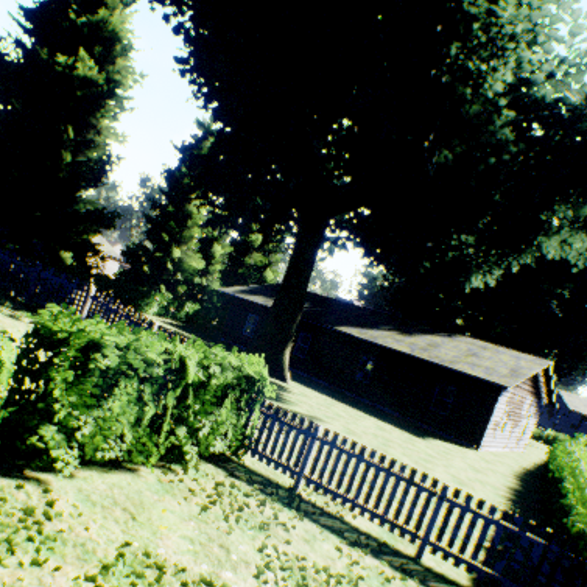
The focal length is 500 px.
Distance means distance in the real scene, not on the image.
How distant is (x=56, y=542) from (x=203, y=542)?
6.19 ft

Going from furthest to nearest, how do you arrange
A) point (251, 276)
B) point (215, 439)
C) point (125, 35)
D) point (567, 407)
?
point (567, 407), point (251, 276), point (125, 35), point (215, 439)

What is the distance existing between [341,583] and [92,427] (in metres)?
3.98

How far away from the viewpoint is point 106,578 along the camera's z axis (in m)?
4.60

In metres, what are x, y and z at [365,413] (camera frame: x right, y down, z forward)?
(3.53, 6.16, 24.74)

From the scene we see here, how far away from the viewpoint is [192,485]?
25.8 ft

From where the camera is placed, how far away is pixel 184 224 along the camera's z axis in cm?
4123

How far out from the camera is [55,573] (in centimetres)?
445

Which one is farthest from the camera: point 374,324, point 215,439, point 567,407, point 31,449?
point 567,407

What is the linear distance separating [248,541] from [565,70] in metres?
21.3

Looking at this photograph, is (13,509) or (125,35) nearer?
(13,509)

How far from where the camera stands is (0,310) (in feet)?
37.2

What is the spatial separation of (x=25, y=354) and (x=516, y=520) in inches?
306

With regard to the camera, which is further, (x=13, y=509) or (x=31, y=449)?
(x=31, y=449)

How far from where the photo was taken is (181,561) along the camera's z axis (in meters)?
5.48

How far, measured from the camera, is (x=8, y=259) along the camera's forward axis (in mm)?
15007

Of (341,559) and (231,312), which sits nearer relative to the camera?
(341,559)

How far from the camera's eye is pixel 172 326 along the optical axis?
35.0 m

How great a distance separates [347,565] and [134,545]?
126 inches

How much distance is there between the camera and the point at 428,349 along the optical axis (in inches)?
1129

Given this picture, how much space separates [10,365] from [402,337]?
2703 cm

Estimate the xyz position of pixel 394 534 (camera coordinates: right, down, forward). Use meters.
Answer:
(1.87, 4.54, 8.97)

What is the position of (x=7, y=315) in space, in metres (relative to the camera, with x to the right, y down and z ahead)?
(-6.72, 0.56, 11.22)
